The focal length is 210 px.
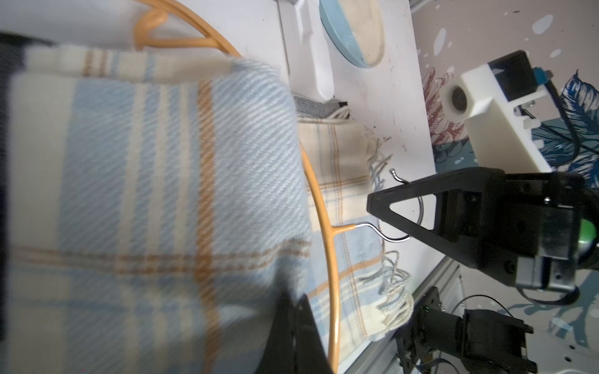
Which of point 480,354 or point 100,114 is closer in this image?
point 100,114

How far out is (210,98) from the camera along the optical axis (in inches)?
3.09

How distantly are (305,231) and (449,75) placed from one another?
2.472 ft

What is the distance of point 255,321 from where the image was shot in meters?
0.090

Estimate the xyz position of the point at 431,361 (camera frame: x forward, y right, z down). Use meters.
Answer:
(0.386, 0.251, 0.309)

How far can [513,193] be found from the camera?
0.468 ft

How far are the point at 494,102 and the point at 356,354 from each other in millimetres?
317

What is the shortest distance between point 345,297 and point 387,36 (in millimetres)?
520

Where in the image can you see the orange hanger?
(328, 231)

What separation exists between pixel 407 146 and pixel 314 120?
1.141 ft

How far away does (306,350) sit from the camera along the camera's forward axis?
0.063 meters

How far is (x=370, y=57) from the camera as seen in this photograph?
1.317ft

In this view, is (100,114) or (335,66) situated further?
(335,66)

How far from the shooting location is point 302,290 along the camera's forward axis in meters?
0.090

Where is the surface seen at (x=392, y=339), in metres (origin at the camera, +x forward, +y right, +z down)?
(0.356, 0.164, 0.249)

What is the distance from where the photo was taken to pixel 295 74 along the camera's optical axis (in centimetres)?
25.6

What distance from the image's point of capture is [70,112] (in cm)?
6.9

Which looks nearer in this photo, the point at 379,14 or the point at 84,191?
the point at 84,191
